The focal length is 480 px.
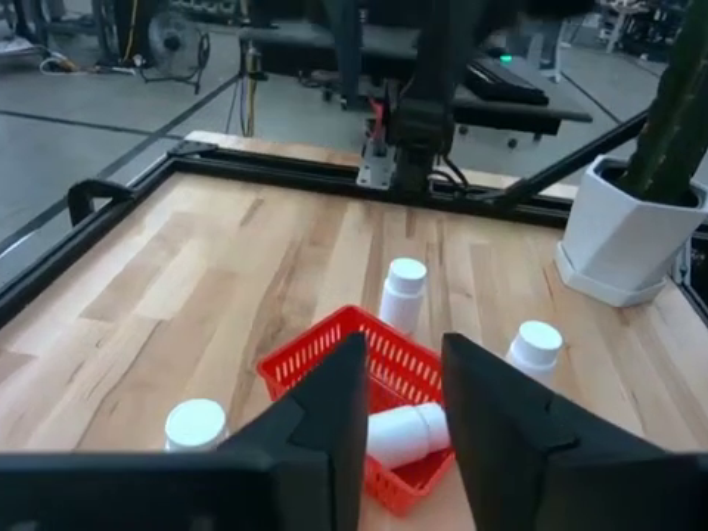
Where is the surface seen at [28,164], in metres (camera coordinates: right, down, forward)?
(-1.769, -0.549, 2.611)

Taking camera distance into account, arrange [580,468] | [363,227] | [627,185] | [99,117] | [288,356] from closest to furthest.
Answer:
[580,468] → [288,356] → [627,185] → [363,227] → [99,117]

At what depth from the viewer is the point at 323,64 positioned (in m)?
1.004

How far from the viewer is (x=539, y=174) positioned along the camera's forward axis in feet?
2.248

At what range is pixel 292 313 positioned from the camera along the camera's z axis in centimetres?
49.5

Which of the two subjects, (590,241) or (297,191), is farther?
(297,191)

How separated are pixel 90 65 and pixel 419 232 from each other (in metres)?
4.400

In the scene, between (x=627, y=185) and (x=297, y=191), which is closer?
(x=627, y=185)

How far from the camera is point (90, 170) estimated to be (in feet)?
8.607

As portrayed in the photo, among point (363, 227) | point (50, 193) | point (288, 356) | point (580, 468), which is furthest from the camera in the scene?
point (50, 193)

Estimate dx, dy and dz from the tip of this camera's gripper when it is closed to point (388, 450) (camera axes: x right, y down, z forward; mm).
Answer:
(12, 109, 222)

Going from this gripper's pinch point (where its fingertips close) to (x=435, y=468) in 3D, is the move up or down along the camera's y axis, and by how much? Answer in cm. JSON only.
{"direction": "down", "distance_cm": 13.2}

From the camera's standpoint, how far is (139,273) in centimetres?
52.3

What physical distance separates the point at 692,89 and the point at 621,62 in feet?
18.424

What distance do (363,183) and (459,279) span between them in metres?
0.234

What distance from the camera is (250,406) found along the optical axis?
39.4cm

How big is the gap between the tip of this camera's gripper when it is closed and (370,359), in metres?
0.323

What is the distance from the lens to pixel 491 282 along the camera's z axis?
0.578 metres

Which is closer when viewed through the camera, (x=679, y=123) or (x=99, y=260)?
(x=679, y=123)

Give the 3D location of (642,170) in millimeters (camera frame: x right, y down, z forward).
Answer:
(315, -104, 513)

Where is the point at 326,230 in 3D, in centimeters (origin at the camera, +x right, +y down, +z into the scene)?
(-3.6, -4.6, 63.9)

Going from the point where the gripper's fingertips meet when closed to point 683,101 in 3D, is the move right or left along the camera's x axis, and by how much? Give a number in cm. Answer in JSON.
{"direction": "right", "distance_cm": 31.6}

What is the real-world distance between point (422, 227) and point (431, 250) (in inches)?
2.24

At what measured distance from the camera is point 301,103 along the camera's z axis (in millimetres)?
3776

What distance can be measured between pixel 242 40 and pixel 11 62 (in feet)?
13.658

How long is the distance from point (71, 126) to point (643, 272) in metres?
3.462

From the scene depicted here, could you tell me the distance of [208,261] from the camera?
55.5cm
